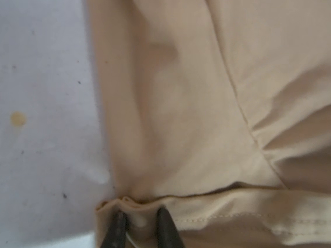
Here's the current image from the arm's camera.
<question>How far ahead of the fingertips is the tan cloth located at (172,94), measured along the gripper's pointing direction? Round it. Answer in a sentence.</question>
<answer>Depth-wise, along the approach, the tan cloth located at (172,94) lies in front of the fingers by 2 cm.</answer>
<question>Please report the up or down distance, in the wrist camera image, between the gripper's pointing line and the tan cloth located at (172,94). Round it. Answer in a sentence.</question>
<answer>Viewed through the wrist-mounted camera, the tan cloth located at (172,94) is displaced vertically from the gripper's boresight by 5 cm up.</answer>
